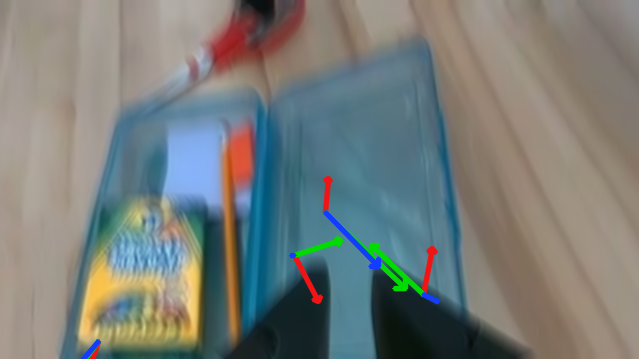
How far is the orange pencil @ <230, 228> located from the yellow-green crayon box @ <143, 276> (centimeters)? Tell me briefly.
Estimated: 6.7 cm.

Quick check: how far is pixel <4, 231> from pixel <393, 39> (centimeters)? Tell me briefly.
36.5 cm

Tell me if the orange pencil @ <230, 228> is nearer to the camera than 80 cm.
Yes

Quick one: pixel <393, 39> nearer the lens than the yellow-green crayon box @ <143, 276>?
No

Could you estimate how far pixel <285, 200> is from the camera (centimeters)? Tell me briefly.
Depth: 36.1 cm.

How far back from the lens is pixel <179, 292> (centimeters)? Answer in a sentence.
It's roughly 30.6 cm from the lens.

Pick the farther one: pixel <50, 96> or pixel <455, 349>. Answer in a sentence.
The farther one is pixel <50, 96>.

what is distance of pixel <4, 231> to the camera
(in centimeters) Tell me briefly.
About 40.2 cm.

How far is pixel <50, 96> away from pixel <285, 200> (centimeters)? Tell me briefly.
Around 28.1 cm, point to point.

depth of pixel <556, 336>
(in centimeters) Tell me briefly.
Roughly 28.1 cm.

